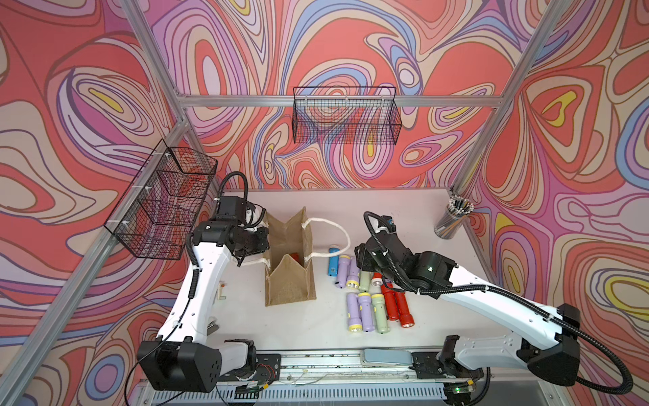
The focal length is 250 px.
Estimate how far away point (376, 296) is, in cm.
85.6
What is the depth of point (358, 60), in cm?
84.9
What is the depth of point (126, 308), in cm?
69.2
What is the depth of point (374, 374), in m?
0.74
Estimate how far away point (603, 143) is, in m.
0.59
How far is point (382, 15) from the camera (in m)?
0.75
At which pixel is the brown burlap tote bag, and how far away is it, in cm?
(289, 274), 78.1 cm
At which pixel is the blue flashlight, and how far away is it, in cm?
(333, 268), 93.3 cm
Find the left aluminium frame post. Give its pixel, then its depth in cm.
(187, 118), 94.6 cm
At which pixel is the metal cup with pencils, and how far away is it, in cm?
(458, 208), 91.9 cm
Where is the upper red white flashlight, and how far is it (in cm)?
(375, 287), 90.4 cm
